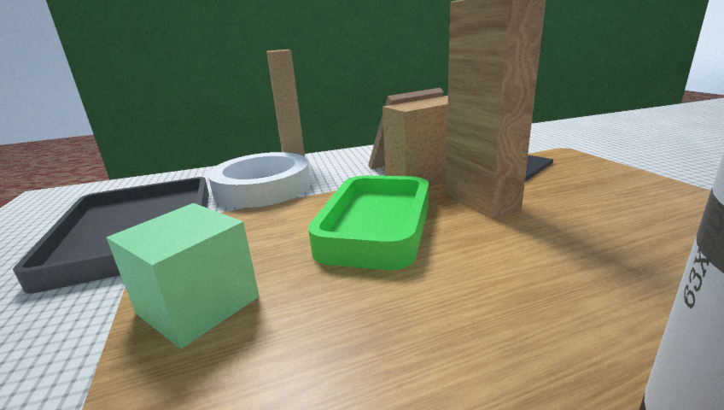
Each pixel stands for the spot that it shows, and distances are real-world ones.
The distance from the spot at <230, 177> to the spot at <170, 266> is 24.7 cm.
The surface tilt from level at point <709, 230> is 90°.
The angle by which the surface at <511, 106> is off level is 90°.
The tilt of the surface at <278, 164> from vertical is 0°.
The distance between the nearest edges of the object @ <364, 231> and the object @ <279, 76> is 12.2 cm.
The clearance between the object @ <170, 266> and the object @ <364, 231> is 4.9 cm.
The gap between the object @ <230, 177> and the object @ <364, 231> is 5.5 cm.
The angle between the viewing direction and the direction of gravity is 66°.
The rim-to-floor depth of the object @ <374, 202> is 1.4 cm.
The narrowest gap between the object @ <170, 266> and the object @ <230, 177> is 10.8 cm.
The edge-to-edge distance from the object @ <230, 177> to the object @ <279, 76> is 0.4 cm.
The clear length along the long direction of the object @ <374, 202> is 10.6 cm.
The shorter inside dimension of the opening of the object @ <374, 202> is 6.2 cm.
